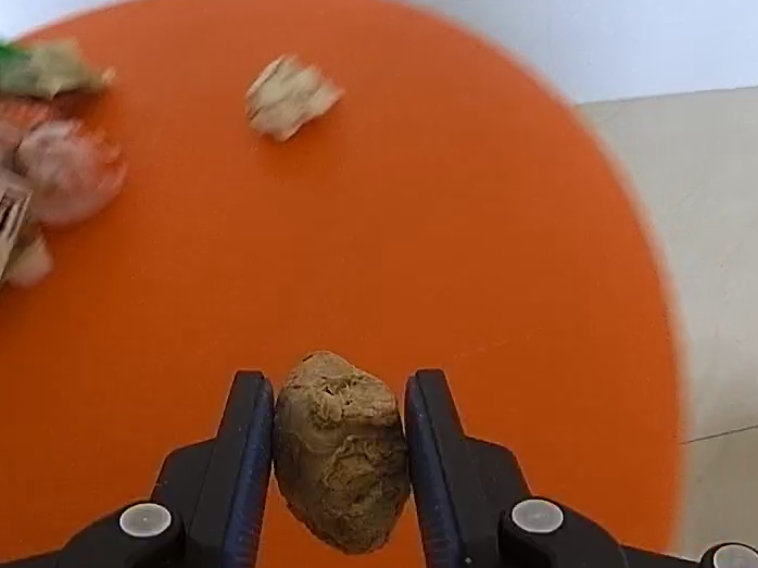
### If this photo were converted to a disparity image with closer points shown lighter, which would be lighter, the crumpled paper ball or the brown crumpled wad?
the brown crumpled wad

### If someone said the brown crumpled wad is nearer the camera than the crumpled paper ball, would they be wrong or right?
right

